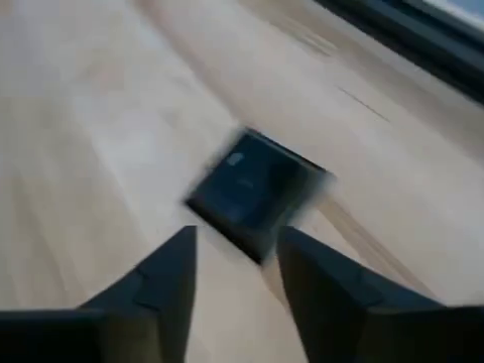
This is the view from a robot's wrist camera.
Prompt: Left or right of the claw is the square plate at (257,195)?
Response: right

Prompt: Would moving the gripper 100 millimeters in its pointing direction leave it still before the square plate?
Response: no

